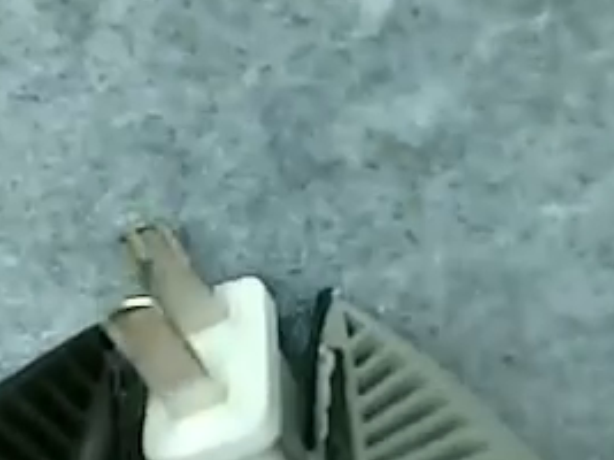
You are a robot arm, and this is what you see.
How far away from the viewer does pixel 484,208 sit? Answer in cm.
11.6 centimetres
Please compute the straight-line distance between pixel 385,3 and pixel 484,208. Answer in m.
0.026 metres
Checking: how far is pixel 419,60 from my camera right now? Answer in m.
0.107 metres
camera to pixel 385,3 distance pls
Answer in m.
0.104 metres
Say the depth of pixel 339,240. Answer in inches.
4.6 inches
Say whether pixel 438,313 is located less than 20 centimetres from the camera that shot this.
yes
